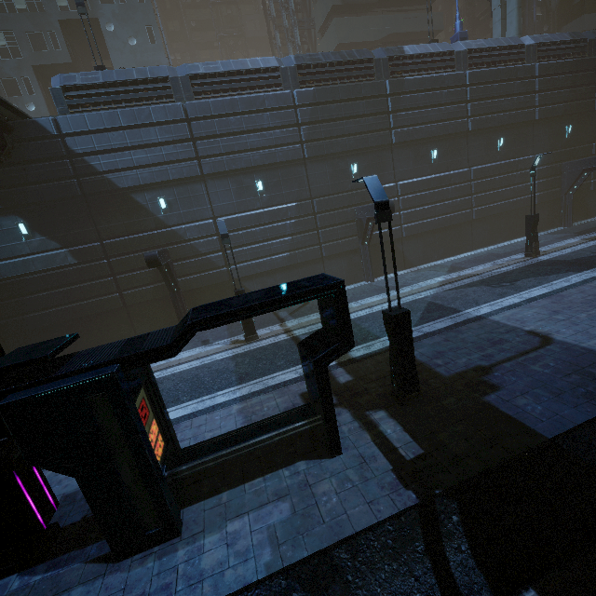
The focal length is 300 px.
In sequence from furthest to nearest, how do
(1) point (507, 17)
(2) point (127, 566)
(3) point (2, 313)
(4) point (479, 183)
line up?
(1) point (507, 17) > (4) point (479, 183) > (3) point (2, 313) > (2) point (127, 566)

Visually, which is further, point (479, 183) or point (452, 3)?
point (452, 3)

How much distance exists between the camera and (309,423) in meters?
6.28

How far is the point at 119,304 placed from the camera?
54.0 ft

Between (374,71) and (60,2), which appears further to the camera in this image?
(60,2)

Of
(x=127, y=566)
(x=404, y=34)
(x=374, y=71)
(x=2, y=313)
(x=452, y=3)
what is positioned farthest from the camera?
(x=452, y=3)

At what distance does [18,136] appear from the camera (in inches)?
547

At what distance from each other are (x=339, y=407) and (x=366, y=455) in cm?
180

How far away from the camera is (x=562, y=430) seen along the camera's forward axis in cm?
596

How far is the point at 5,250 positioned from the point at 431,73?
26.6 meters

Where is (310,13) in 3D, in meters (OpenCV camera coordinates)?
(1.32, -29.76, 31.17)

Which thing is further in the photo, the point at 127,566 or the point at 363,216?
the point at 363,216

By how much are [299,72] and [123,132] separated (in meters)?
10.2

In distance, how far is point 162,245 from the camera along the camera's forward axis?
16547mm

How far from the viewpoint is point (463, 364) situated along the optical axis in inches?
347

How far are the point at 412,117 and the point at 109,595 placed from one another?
78.7 ft

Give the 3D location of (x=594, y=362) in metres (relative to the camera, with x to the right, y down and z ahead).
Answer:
(7.67, 1.67, 7.71)

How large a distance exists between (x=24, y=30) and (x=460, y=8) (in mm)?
48509

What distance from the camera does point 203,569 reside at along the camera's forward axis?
483 cm

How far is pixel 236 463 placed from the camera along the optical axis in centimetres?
689

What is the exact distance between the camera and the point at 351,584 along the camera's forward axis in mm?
4680

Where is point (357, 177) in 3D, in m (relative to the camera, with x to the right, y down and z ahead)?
(3.78, -7.70, 19.03)

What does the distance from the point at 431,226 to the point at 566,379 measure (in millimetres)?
15659
